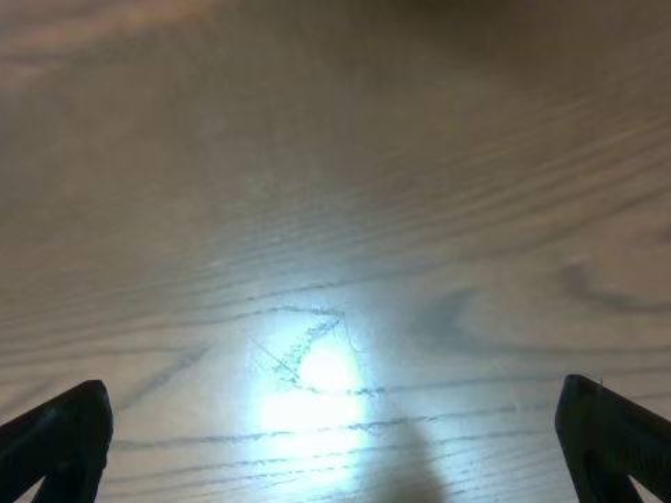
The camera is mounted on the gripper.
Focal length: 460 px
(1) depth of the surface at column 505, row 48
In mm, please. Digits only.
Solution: 226
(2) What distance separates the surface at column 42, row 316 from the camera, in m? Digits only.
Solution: 0.285
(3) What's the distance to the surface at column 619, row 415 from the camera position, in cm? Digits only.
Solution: 7.7
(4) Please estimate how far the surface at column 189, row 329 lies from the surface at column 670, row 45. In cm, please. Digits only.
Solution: 29.6
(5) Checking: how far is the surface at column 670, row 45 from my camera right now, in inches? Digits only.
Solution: 8.6
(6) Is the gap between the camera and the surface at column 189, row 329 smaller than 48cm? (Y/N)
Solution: Y
